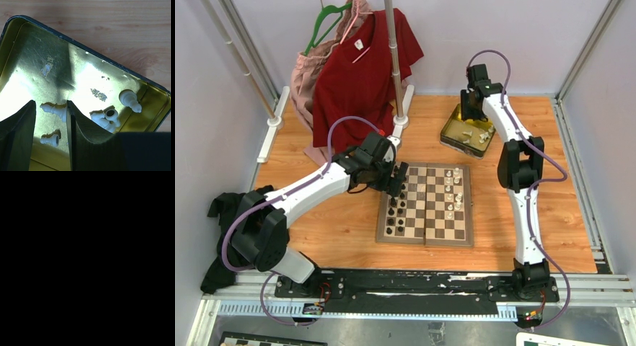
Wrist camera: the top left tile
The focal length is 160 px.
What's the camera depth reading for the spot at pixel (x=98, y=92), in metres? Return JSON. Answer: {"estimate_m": 0.209}
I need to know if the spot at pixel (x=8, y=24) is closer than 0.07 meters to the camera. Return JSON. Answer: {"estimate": false}
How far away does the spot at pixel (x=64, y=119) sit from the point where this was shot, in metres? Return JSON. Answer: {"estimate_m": 0.213}
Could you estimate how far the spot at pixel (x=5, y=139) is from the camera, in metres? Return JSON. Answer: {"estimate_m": 0.060}
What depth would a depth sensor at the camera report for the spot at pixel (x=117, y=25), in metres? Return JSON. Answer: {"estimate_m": 0.194}
